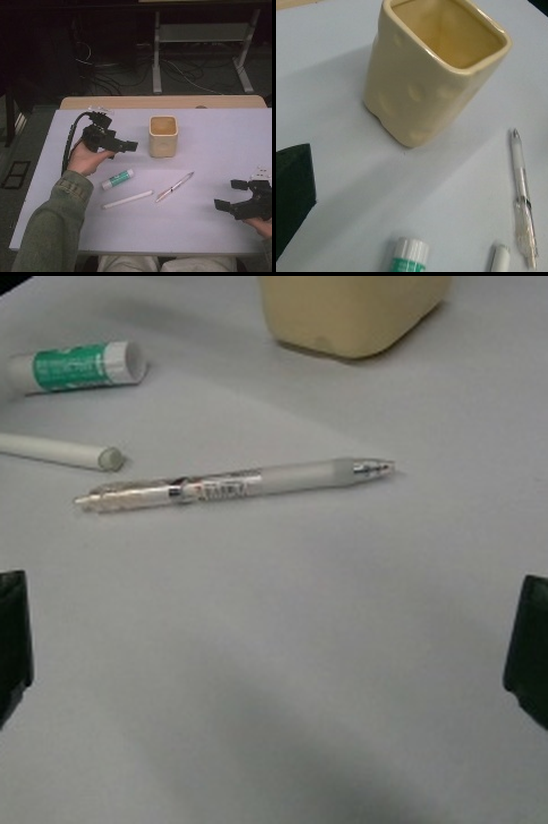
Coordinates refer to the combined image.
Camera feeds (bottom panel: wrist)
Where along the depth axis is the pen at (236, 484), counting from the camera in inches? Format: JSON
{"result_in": 8.5}
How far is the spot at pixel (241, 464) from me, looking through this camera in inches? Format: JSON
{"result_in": 9.2}
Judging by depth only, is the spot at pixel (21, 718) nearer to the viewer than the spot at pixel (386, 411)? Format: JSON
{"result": true}
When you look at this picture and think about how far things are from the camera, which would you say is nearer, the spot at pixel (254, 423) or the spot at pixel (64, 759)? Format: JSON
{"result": "spot at pixel (64, 759)"}
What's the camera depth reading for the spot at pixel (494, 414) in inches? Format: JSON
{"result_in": 8.5}
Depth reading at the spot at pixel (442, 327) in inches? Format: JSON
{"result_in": 10.3}
